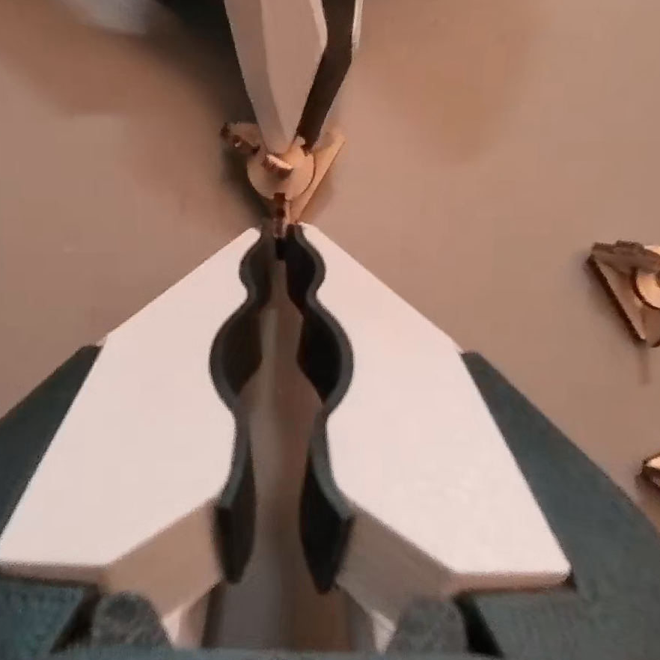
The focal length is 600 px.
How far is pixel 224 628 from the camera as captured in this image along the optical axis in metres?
0.158

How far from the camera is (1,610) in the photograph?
60 mm

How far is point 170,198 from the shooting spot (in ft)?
0.511

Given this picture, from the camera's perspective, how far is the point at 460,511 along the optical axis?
7.3 cm

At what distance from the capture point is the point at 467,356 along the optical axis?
0.096 meters

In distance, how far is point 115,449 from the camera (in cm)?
7.7

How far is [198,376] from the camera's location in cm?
8.8

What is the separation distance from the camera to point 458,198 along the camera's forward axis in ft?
0.558

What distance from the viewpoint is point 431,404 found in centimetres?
8.7
